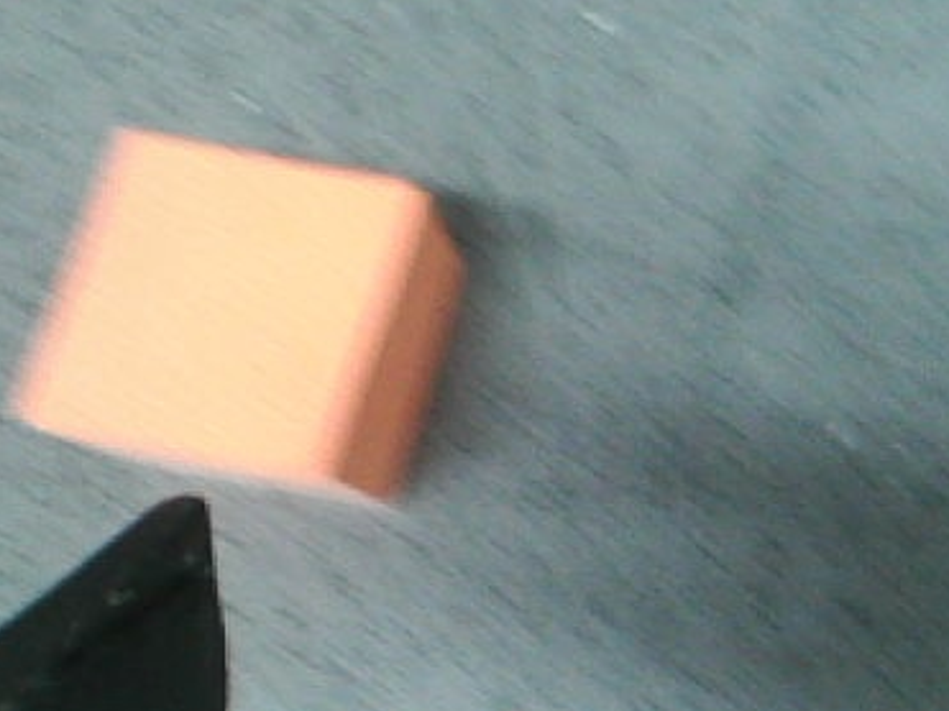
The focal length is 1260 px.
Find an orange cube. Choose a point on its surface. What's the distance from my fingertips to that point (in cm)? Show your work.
Where the fingertips would meet: at (617, 574), depth ~ 11.7 cm
Orange cube: at (249, 320), depth ~ 23.8 cm
Forward = object depth - fingertip depth = 23.8 - 11.7 = 12.1 cm
Right of the fingertips ~ -6.6 cm
Down from the fingertips ~ -1.5 cm
Straight-line distance = sqrt(forward**2 + right**2 + down**2) = sqrt(12.1**2 + (-6.6)**2 + (-1.5)**2) = 13.9 cm
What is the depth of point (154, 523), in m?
0.106
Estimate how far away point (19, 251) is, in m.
0.308
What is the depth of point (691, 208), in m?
0.308
